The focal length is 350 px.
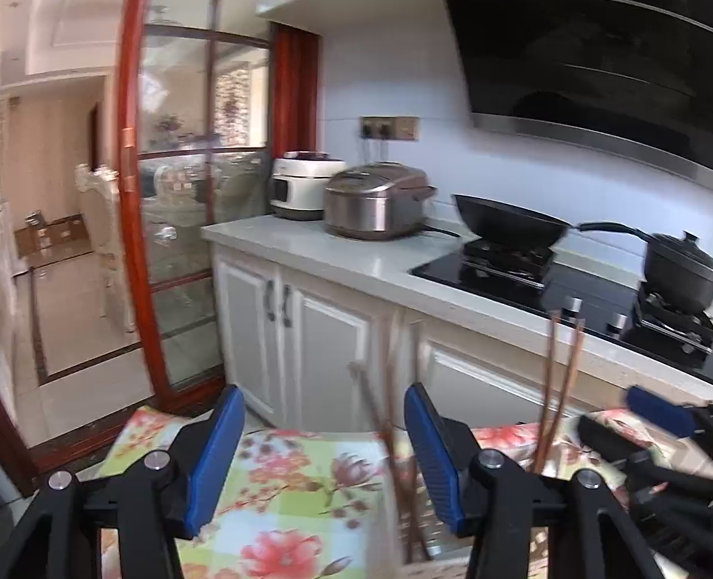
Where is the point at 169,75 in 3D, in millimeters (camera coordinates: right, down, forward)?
(-656, -800, 971)

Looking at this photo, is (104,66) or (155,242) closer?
(155,242)

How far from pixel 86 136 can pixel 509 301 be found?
19.423 ft

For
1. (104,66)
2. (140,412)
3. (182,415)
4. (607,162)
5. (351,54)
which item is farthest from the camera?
(104,66)

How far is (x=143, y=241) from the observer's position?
3.454 ft

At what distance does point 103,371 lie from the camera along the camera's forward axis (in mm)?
1529

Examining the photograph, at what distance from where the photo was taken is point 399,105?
3.889 feet

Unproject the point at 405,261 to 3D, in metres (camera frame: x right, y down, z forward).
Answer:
(0.117, -0.067, 0.835)

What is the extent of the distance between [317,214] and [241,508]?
1.034 meters

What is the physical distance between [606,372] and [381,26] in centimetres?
137.1

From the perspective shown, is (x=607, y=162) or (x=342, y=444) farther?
(x=607, y=162)

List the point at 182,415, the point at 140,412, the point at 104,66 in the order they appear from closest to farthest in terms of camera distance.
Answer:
the point at 140,412 < the point at 182,415 < the point at 104,66

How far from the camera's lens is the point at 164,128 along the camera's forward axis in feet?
3.396

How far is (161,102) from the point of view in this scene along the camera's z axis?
0.988m

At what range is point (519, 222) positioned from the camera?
26.58 inches

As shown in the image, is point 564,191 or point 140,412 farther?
point 564,191

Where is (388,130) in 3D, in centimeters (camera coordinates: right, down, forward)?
(13.2, -60.7, 124.3)

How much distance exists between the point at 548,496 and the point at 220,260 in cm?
118.9

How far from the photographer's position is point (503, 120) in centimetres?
88.6

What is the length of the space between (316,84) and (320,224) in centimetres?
71.3

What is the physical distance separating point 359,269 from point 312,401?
0.477 metres

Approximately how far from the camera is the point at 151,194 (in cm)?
107.2

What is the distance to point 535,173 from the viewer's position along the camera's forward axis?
96.1cm
